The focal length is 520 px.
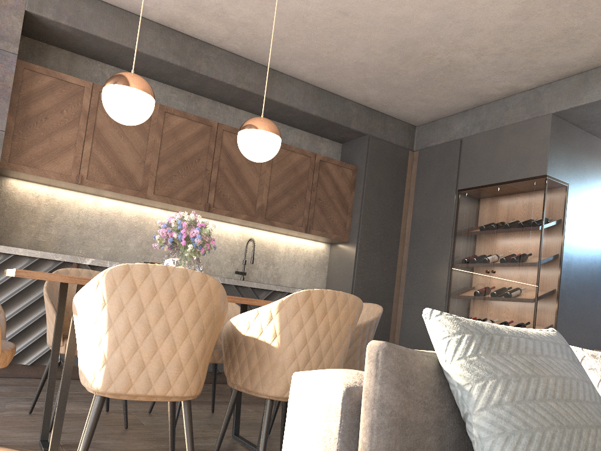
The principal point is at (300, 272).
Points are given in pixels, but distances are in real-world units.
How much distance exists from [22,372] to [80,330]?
8.25 feet

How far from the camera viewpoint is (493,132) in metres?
5.15

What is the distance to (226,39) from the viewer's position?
181 inches

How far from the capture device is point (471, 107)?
5429 mm

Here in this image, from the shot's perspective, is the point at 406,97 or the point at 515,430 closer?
the point at 515,430

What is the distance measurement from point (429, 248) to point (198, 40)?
122 inches

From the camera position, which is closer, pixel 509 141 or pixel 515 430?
pixel 515 430

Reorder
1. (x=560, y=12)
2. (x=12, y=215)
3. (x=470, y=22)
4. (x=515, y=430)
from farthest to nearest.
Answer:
1. (x=12, y=215)
2. (x=470, y=22)
3. (x=560, y=12)
4. (x=515, y=430)

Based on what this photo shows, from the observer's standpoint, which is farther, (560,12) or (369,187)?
(369,187)

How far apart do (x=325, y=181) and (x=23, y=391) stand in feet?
11.5

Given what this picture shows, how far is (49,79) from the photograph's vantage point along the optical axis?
13.6 ft

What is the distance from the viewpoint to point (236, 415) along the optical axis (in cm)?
287

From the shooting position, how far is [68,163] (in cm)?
423

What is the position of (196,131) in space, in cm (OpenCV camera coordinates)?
(-97, -131, 481)

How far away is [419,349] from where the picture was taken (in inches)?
219

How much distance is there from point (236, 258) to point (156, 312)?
3733 millimetres

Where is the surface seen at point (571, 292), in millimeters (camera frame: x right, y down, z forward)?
(2515, 183, 4813)

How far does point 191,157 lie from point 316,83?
5.05ft

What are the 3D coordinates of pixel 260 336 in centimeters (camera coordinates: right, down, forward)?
(-16, 25, 202)

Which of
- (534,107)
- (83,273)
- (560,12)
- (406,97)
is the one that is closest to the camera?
(83,273)

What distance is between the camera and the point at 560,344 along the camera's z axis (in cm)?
138

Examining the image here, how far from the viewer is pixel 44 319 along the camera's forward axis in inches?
155

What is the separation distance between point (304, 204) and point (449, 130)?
1.81 m
